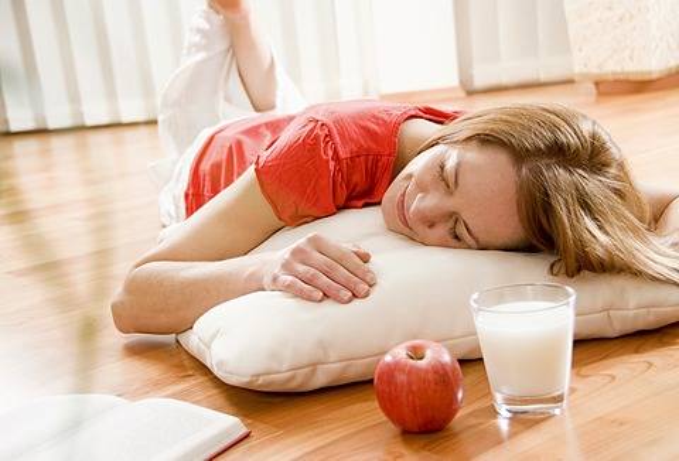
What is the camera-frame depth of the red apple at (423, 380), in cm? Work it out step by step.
Edges: (418, 339), (418, 433)
Real size across the view ≈ 10.5 cm
Size in pixels = 433 - 339 = 94 px
Focal length ≈ 950 px
Depth = focal length × real size / size in pixels = 950 × 10.5 / 94 = 106.1 cm
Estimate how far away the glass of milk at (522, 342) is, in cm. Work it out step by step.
Edges: (522, 283), (522, 413)
Real size across the view ≈ 15.0 cm
Size in pixels = 413 - 283 = 130 px
Depth = focal length × real size / size in pixels = 950 × 15.0 / 130 = 109.6 cm
